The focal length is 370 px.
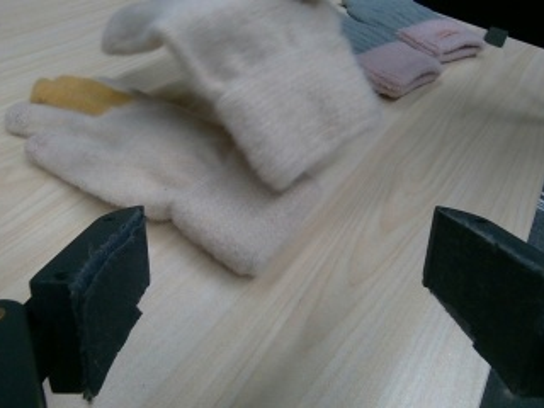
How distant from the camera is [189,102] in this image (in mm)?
264

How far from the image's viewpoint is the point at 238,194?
0.637 feet

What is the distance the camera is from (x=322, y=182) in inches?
8.98

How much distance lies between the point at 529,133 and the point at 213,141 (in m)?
0.246

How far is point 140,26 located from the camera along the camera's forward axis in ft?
0.603

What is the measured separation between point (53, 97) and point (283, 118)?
15.5 centimetres

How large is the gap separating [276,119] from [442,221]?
4.17 inches

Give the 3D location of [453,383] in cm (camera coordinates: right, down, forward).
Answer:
(7.6, 7.6, 15.9)

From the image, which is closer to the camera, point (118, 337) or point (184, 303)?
point (118, 337)

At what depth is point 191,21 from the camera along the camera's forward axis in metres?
0.167

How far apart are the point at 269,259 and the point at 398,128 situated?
0.526 feet

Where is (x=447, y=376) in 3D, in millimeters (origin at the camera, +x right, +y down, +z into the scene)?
(75, 74, 160)

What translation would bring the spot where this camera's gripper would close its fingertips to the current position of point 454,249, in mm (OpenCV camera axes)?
(38, 3, -26)

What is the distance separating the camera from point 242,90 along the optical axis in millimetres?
173

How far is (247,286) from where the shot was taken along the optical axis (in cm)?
17.5

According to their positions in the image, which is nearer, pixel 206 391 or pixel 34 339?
pixel 34 339

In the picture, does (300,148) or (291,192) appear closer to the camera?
(300,148)

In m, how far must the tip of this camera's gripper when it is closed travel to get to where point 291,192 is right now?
0.093

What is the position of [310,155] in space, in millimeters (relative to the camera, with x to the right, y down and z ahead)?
(19, -24, 186)

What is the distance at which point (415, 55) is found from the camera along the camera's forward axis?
1.050 ft

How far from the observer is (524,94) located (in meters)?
0.333

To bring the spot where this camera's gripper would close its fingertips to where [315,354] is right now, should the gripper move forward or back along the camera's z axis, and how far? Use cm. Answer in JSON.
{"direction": "forward", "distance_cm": 4.5}

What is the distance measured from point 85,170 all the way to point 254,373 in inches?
5.54

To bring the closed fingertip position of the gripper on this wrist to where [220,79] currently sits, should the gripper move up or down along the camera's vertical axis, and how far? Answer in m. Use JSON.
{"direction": "up", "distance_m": 0.067}

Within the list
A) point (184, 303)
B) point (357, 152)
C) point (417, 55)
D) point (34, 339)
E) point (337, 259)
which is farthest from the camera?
point (417, 55)

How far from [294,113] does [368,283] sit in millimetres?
92

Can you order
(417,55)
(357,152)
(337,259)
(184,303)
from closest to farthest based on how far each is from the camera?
(184,303), (337,259), (357,152), (417,55)
